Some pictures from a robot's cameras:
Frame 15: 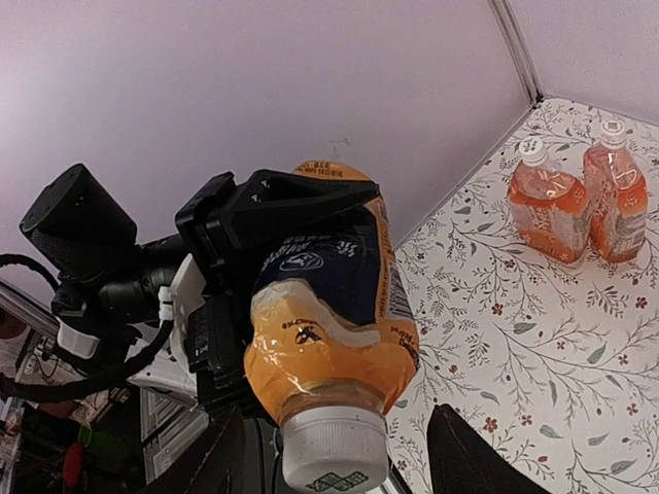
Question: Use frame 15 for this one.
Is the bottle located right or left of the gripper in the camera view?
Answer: right

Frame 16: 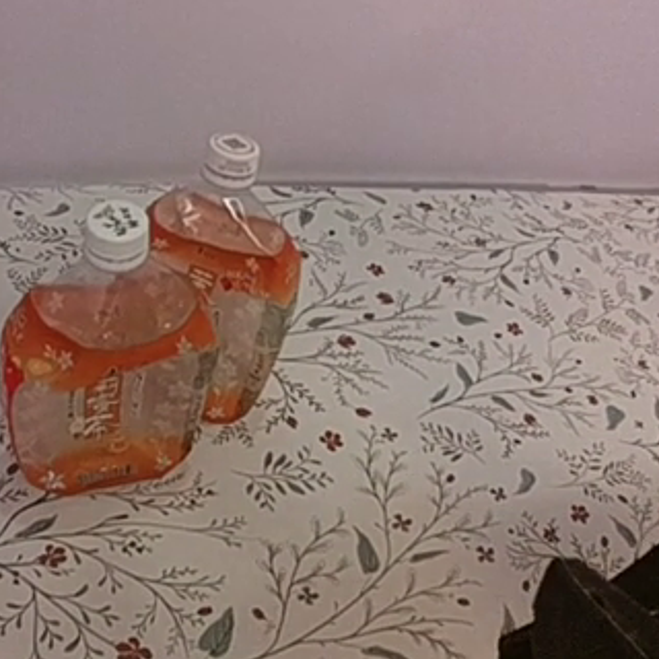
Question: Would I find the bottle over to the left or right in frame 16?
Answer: left

